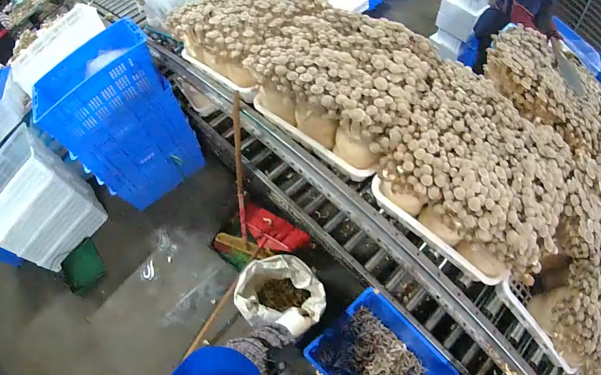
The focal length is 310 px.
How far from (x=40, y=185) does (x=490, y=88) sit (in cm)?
188.5

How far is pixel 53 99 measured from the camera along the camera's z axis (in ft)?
3.245

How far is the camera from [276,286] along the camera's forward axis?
1335 millimetres

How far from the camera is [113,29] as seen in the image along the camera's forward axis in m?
1.151

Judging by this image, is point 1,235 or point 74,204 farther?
point 74,204

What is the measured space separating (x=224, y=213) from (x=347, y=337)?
955 mm

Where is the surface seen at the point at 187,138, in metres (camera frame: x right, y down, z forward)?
(-0.579, -0.263, 1.506)

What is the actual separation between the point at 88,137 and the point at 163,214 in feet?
2.203

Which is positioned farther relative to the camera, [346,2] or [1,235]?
[346,2]

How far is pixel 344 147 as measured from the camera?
0.802 meters

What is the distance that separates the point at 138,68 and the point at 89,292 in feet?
4.249

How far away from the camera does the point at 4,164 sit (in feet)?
3.905

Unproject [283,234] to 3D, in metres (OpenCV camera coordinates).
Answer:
(-0.080, 0.220, 1.447)

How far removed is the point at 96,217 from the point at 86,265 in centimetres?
31.0

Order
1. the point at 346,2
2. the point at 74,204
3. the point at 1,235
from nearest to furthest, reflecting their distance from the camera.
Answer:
the point at 1,235 → the point at 74,204 → the point at 346,2

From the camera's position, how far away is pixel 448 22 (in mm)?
1962

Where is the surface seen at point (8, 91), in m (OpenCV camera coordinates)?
(-1.566, -0.598, 1.050)

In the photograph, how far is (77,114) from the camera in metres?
1.025

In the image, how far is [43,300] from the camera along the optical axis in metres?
1.341

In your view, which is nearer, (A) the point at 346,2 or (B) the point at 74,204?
(B) the point at 74,204

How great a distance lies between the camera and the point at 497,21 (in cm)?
120.9

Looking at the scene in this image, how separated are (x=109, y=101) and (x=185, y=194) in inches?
28.46

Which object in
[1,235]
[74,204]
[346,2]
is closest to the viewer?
[1,235]
